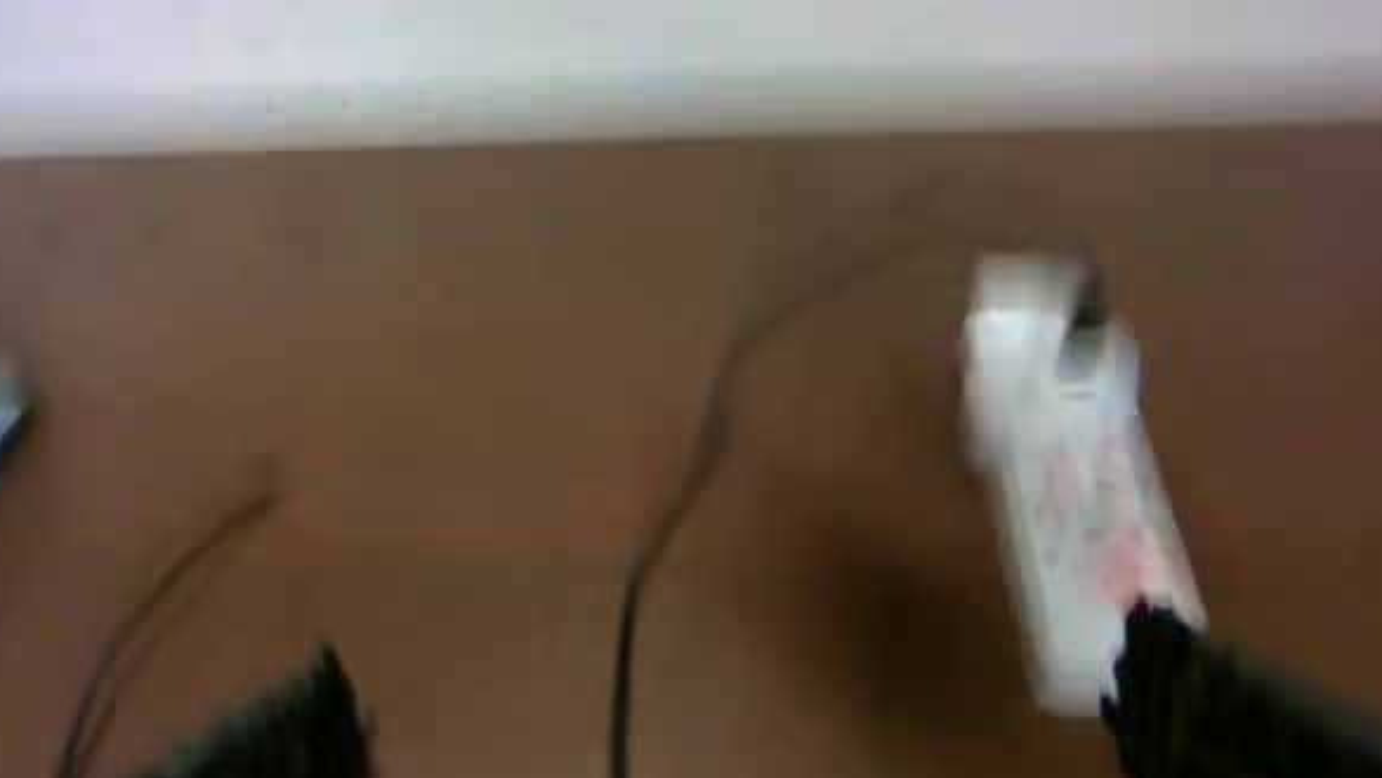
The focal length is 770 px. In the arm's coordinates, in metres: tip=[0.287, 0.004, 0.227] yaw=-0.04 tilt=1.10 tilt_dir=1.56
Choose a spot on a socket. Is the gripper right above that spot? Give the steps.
Socket: pixel (1067, 510)
Going straight down, the gripper lands: below the image
Offset right in the image ≈ 0.144 m
Offset up in the image ≈ 0.147 m
Image right, in the arm's axes = (cos(yaw), sin(yaw)) = (cos(-0.04), sin(-0.04)) = (0.999, -0.040)
Image up, in the arm's axes = (-sin(yaw), cos(yaw)) = (0.040, 0.999)
Move = offset right × image right + offset up × image up = 0.144 × (0.999, -0.040) + 0.147 × (0.040, 0.999) = (0.150, 0.141) m
New position = tip + move = (0.287, 0.004) + (0.150, 0.141) = (0.437, 0.145) m
Length of the move = √(0.150² + 0.141²) = 0.206 m
Lined up (within 0.02 m)? 0.206 ≥ 0.02, so no
